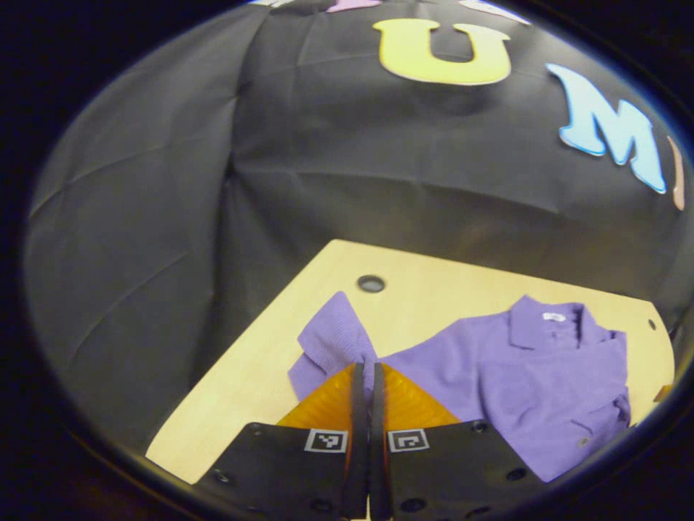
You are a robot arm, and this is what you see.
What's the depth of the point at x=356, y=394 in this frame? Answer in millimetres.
99 millimetres
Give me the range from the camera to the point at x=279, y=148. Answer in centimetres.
56.9 centimetres
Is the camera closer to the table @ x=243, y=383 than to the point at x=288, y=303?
yes
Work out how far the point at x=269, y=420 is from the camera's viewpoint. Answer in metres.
0.187 metres
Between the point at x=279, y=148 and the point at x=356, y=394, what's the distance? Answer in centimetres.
67.1 centimetres
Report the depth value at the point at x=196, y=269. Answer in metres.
0.622 metres
